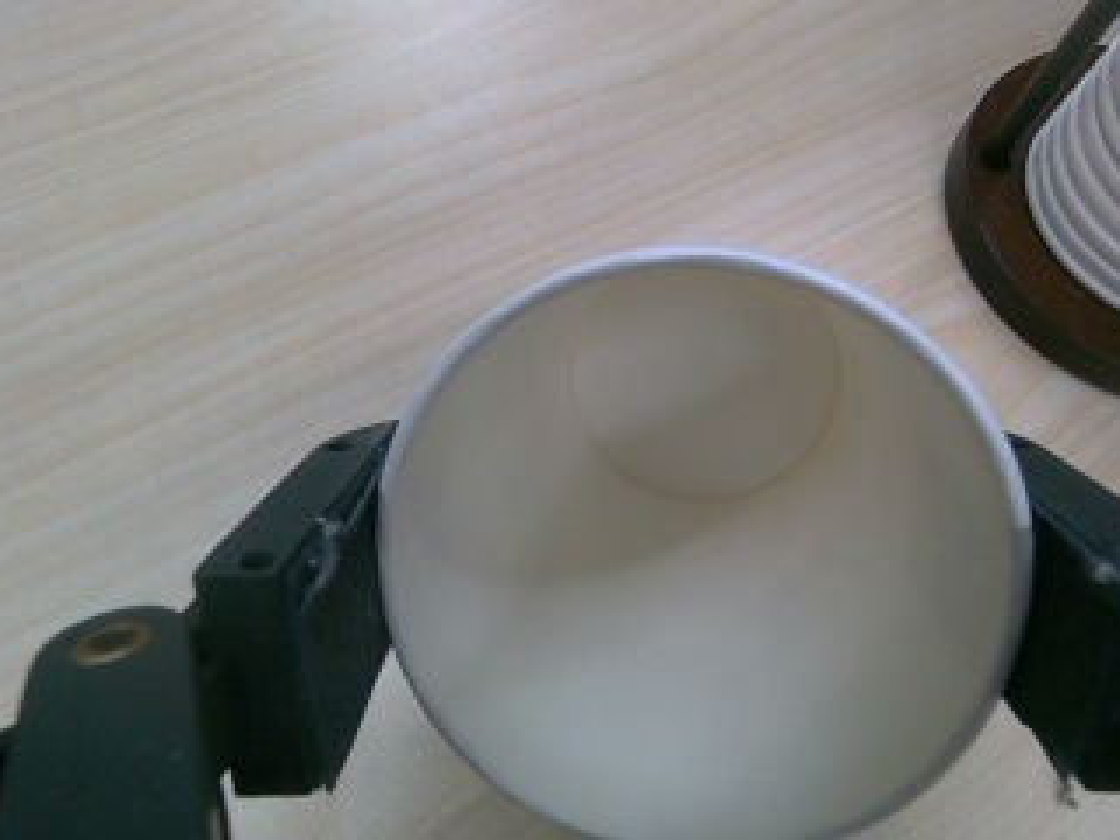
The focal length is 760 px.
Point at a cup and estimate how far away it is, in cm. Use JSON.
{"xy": [778, 575], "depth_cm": 9.8}
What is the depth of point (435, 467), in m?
0.08
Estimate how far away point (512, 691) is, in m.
0.09
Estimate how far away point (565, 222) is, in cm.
18.7
